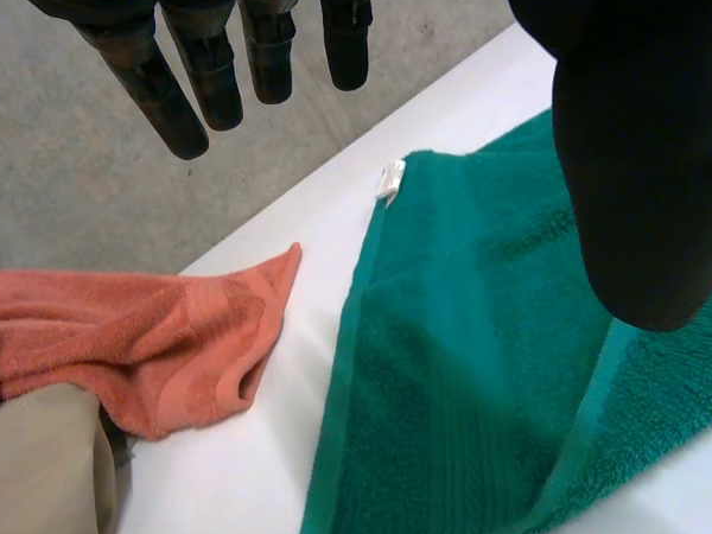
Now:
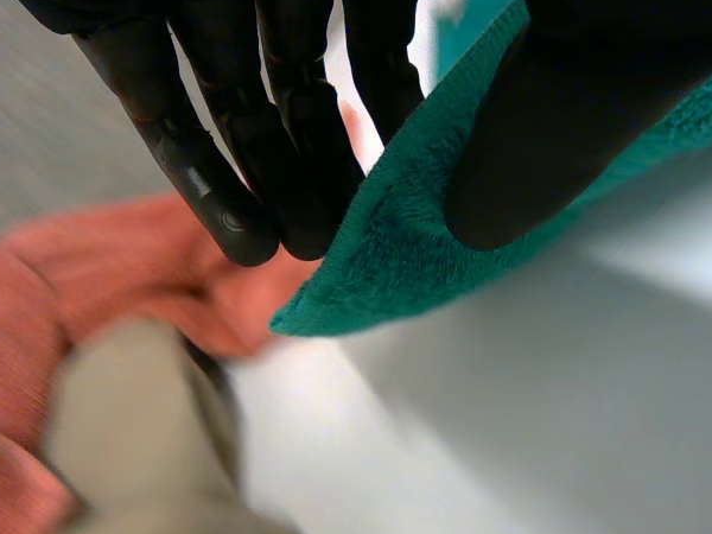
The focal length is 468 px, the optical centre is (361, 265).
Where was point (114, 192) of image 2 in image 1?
[82, 252]
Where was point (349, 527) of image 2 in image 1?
out of view
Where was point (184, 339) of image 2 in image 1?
[102, 413]
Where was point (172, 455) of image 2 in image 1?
[58, 515]
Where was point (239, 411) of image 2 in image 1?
[128, 487]
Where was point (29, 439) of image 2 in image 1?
out of view
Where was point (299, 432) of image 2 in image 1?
[173, 518]
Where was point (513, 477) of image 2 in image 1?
out of view
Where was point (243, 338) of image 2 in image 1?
[154, 422]
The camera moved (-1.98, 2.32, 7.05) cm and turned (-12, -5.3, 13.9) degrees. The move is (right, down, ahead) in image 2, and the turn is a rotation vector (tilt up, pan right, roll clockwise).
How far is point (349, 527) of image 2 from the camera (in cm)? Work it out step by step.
Same point in image 1: out of view, so can't triangulate
Estimated depth ~ 16.7 cm
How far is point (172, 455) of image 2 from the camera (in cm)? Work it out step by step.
Same point in image 1: (58, 515)
Lens distortion: small
With the camera's turn undone = (58, 515) rotated by (12, 5.3, -13.9) degrees = (187, 443)
Disparity in x = 187 - 172 = 15 px
Pixels from centre = 187 - 361 = -174 px
Depth = (focal length * move right - pixels from centre * move ahead) / disparity = (468 * (-1.98) - (-174) * 7.05) / 15 = (-926.64 - (-1226.7)) / 15 = 300.06 / 15 = 20.0 cm
